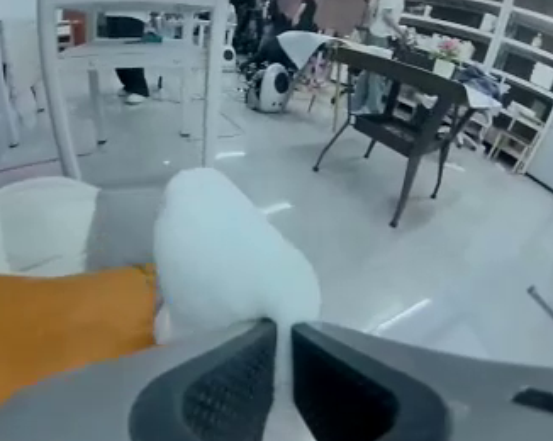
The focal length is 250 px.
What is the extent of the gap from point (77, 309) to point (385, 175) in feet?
5.378

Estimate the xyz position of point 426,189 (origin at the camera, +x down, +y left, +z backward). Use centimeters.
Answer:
(-18.9, -96.9, -151.0)

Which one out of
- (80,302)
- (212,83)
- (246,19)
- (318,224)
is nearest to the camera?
(80,302)

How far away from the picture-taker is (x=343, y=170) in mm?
1510

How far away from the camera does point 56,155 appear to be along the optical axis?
3.835 feet

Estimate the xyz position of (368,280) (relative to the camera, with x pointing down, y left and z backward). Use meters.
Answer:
(0.215, -0.322, -0.869)

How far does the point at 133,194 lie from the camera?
20.86 inches

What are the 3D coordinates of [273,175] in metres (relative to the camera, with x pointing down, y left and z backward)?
(-0.234, 0.014, -1.319)

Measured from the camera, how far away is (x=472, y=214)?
4.495 feet

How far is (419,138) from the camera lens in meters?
0.945

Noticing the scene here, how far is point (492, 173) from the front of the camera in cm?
210.6

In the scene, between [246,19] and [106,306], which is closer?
[106,306]

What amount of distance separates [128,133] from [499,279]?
86.81 inches

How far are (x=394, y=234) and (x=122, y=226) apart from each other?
1.038 metres

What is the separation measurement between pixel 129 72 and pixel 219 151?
1.350 metres

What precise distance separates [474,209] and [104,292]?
1.884 meters

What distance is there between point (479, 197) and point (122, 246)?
2.115 m

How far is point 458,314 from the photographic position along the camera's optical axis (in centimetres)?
77.7

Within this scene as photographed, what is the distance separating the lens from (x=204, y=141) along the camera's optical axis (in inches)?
35.90

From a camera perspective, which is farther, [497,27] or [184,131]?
[497,27]

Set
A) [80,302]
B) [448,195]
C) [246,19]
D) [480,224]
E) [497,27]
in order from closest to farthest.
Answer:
[80,302]
[480,224]
[448,195]
[497,27]
[246,19]

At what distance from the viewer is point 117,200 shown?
51.6 centimetres

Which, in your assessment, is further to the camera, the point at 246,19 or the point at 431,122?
the point at 246,19
